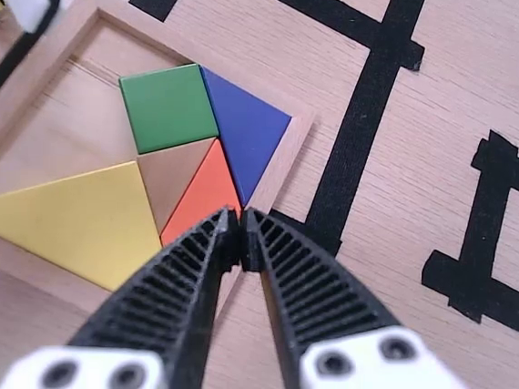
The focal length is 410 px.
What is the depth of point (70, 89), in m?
0.180
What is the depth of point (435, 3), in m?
0.241
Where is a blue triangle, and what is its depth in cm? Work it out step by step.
Pixel: (243, 129)
Endpoints: (219, 137), (288, 115)
Size in pixels = sqrt((288 - 219)^2 + (137 - 115)^2) = 72 px
Actual size: about 3.5 cm
Distance from the camera = focal length * actual size / size in pixels = 410 * 3.5 / 72 = 19.9 cm
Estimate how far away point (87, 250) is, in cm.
16.1
